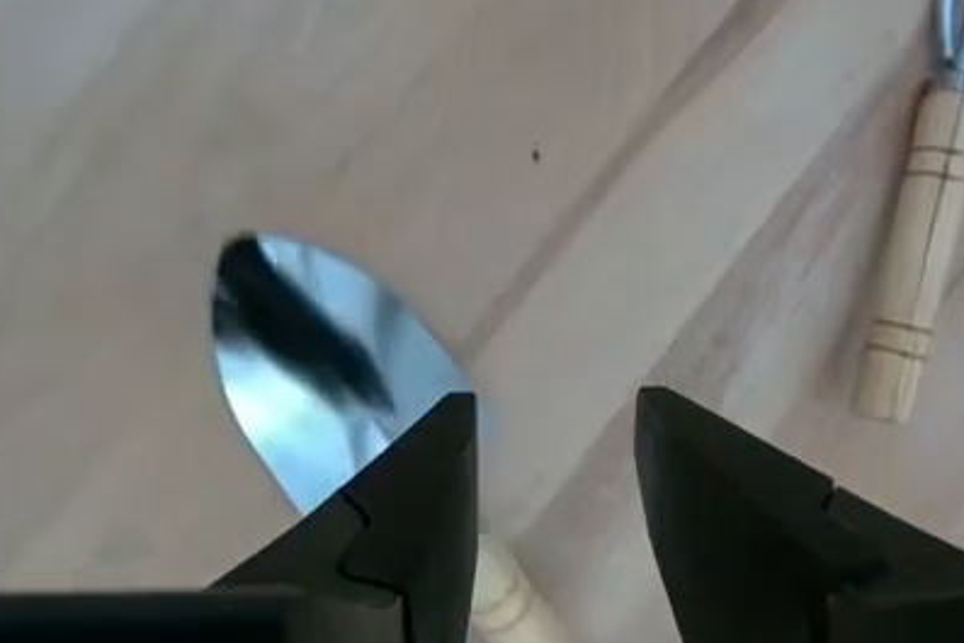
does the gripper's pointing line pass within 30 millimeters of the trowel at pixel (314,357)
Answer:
no
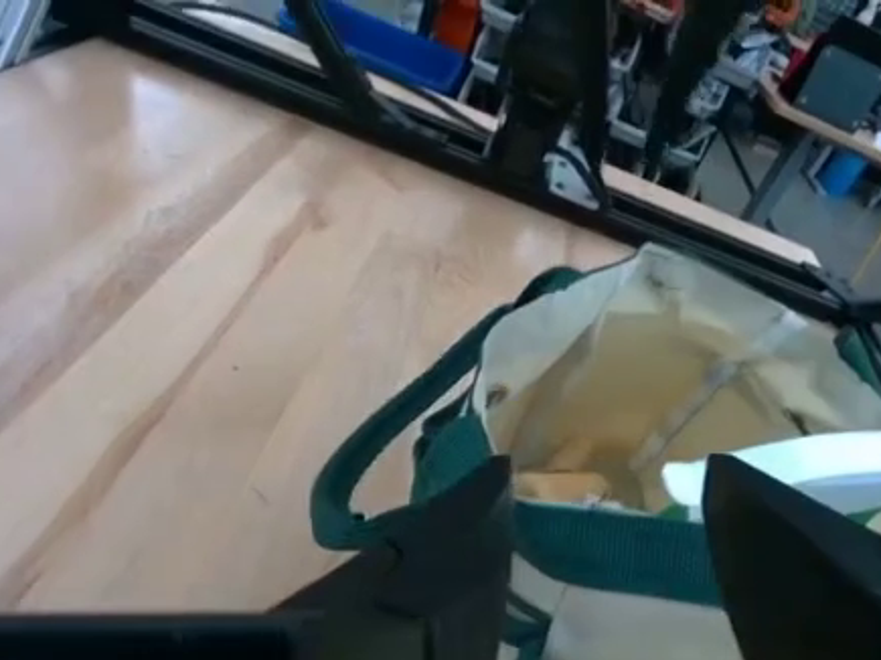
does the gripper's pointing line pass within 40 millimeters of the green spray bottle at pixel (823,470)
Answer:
no
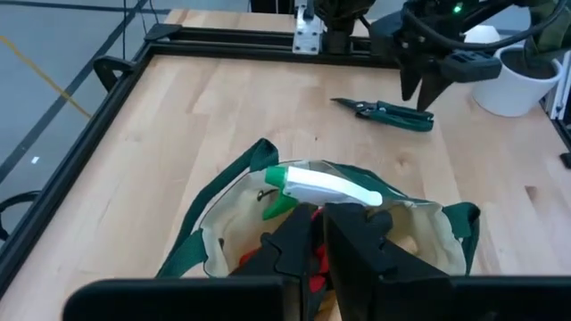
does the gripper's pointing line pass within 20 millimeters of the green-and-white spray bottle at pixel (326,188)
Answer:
no
